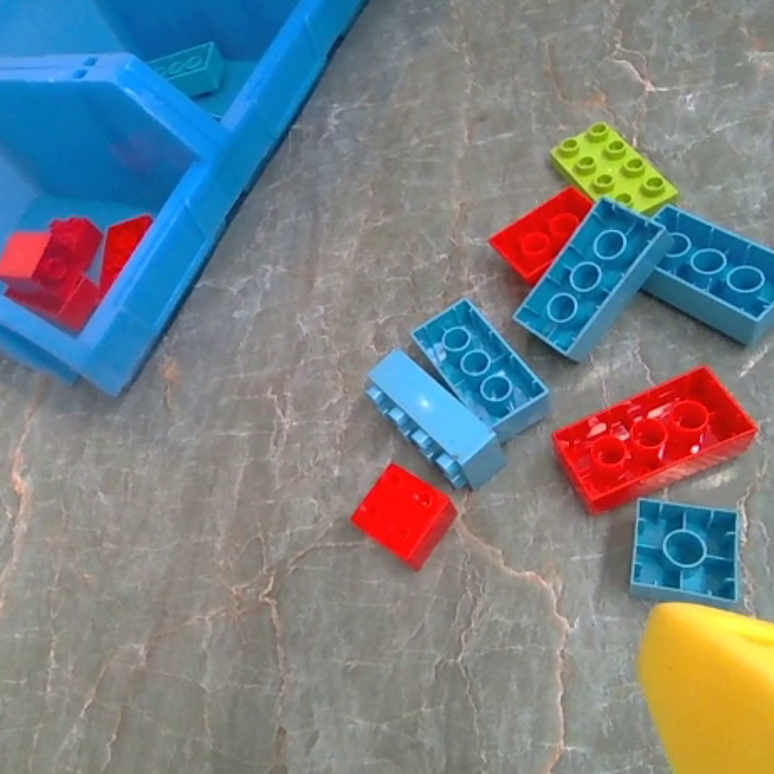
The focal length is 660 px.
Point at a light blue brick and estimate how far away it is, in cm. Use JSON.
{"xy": [428, 415], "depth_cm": 27.8}
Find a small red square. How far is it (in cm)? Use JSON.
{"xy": [402, 512], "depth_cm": 27.6}
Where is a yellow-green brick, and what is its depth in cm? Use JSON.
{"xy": [603, 167], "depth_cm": 33.2}
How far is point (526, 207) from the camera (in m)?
0.350
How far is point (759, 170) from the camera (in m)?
0.309
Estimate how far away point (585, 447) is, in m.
0.263
